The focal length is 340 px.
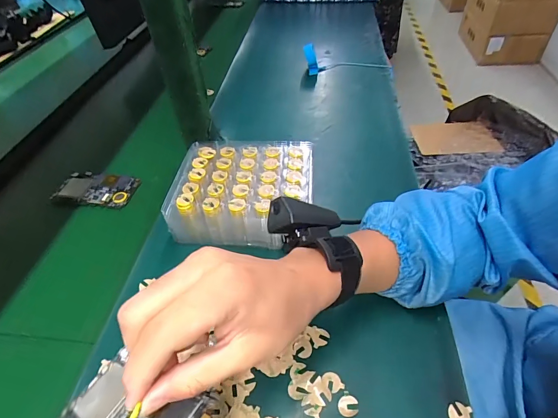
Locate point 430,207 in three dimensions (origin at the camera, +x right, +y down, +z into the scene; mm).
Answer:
(156, -1, 351)

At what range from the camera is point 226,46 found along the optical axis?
4.455 feet

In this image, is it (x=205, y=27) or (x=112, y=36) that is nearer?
(x=112, y=36)

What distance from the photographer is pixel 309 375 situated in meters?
0.32

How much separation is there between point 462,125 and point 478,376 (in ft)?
1.78

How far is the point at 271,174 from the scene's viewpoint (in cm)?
42.5

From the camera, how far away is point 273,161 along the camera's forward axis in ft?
1.45

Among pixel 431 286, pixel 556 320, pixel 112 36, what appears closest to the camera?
pixel 431 286

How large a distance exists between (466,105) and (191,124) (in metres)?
0.63

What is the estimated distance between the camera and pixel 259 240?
40.4 cm

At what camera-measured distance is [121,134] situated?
1.01 meters

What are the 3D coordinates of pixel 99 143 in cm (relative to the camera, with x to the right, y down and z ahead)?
(-53.7, -19.8, 100.2)

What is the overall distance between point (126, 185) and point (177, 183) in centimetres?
13.8

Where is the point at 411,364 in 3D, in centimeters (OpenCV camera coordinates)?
(12.5, 14.6, 32.0)

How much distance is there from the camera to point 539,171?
0.957 ft

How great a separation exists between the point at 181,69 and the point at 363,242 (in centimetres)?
32.1

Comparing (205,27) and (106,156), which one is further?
(205,27)

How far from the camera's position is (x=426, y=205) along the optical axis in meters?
0.35

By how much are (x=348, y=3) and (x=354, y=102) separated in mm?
665

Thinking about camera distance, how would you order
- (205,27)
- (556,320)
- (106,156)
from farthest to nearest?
(205,27) → (106,156) → (556,320)

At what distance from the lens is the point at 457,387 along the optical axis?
30.4 cm

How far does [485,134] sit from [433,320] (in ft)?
1.82

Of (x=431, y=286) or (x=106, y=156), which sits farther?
(x=106, y=156)
